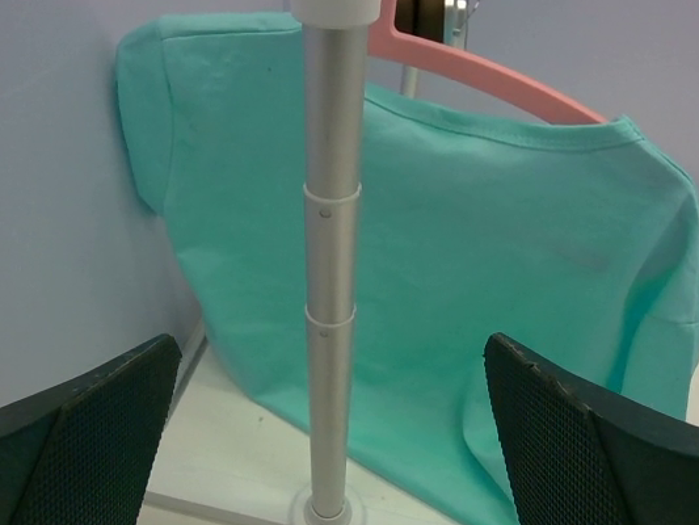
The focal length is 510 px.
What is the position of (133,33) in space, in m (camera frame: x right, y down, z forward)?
(-0.153, -0.162, 0.367)

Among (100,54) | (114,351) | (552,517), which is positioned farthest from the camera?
(114,351)

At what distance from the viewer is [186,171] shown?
39.7cm

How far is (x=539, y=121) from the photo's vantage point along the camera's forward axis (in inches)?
12.41

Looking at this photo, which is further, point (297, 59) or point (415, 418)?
point (415, 418)

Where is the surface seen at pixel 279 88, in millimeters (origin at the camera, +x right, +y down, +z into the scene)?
(-45, -112, 334)

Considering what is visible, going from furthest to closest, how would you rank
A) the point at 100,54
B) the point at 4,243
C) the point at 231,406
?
1. the point at 231,406
2. the point at 100,54
3. the point at 4,243

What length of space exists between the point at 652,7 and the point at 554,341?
49.5 centimetres

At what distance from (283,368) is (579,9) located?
56.4 cm

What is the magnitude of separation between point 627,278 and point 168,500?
0.378 meters

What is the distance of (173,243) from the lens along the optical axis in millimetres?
439

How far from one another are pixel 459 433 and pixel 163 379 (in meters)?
0.355

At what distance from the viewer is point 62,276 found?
0.371 meters

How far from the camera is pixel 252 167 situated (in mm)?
373

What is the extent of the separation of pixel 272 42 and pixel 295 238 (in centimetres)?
13.7

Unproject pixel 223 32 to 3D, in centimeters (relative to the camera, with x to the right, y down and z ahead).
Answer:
(-8.1, -14.8, 33.5)

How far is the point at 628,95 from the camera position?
2.269 feet

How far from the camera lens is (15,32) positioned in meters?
0.302

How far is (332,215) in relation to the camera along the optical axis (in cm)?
18.7

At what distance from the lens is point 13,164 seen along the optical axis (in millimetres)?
315

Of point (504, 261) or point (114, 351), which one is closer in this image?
point (504, 261)

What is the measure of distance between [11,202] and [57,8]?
127 mm
